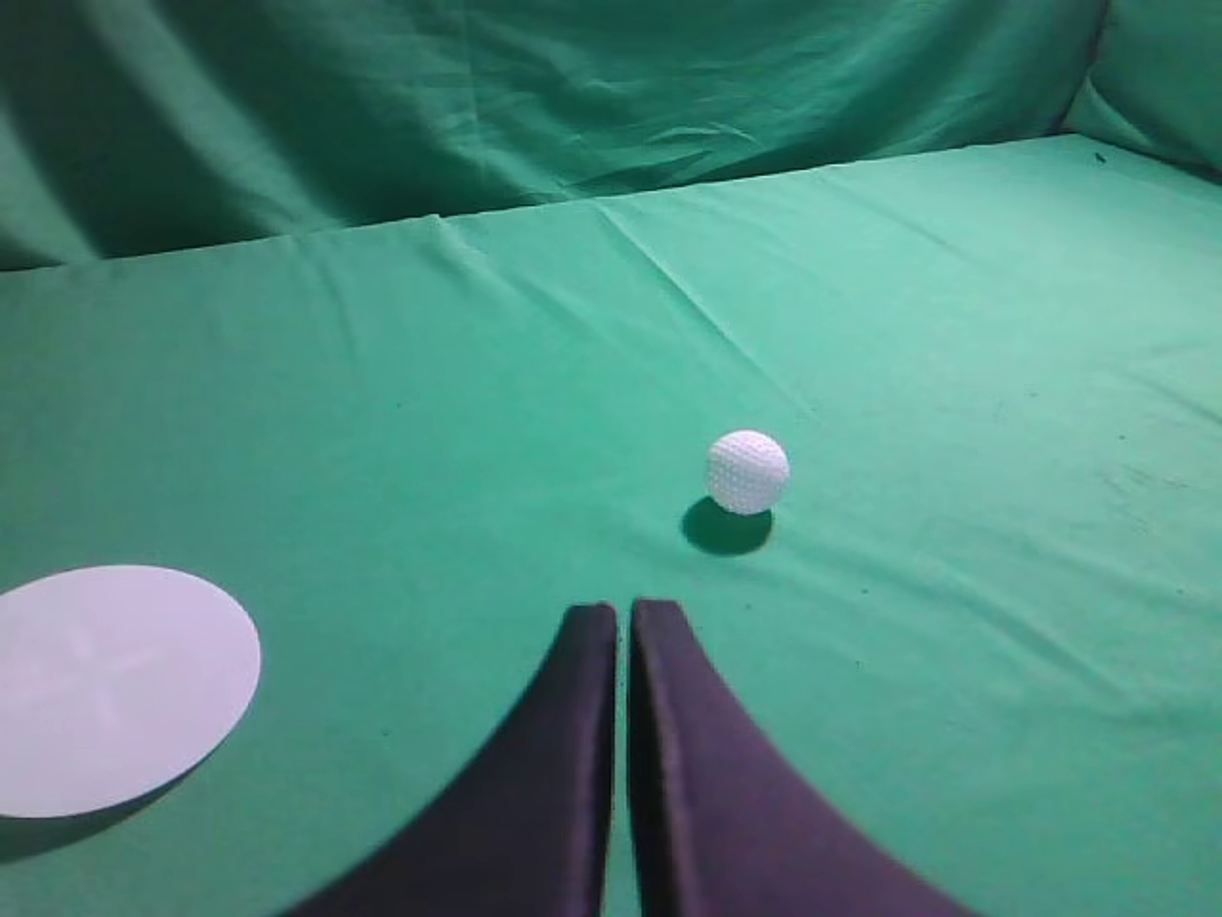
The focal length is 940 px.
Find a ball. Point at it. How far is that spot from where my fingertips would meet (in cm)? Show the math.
Where the fingertips would meet: pixel (629, 672), depth ~ 12.0 cm
Ball: pixel (749, 463), depth ~ 43.8 cm
Ahead = object depth - fingertip depth = 43.8 - 12.0 = 31.8 cm
Right of the fingertips ~ 6.2 cm
Down from the fingertips ~ -1.4 cm
Straight-line distance = sqrt(ahead**2 + right**2 + down**2) = sqrt(31.8**2 + 6.2**2 + (-1.4)**2) = 32.4 cm
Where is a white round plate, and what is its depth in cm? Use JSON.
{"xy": [128, 663], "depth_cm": 36.9}
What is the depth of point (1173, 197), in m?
0.848
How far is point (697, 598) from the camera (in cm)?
41.4
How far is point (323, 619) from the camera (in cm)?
39.9
